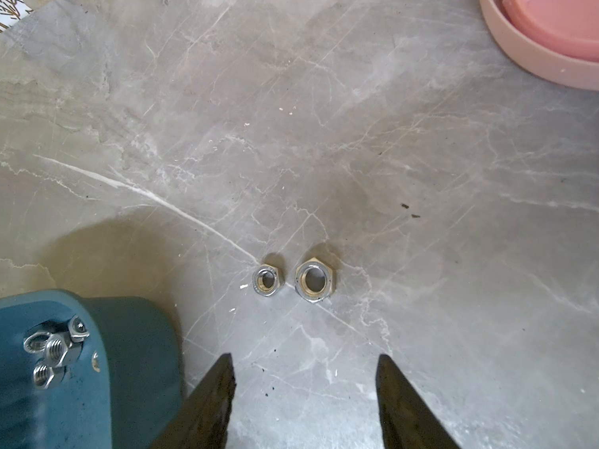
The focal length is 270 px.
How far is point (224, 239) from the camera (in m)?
0.20
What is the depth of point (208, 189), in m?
0.21
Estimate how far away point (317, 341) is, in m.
0.17
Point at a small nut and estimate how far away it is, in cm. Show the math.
Location: (47, 375)
Endpoints: (33, 371), (60, 381)
Size in the image = sqrt((60 - 33)^2 + (381 - 371)^2) = 29 px
True size: about 2.4 cm
Depth = focal length * true size / size in the image = 270 * 2.4 / 29 = 22.3 cm
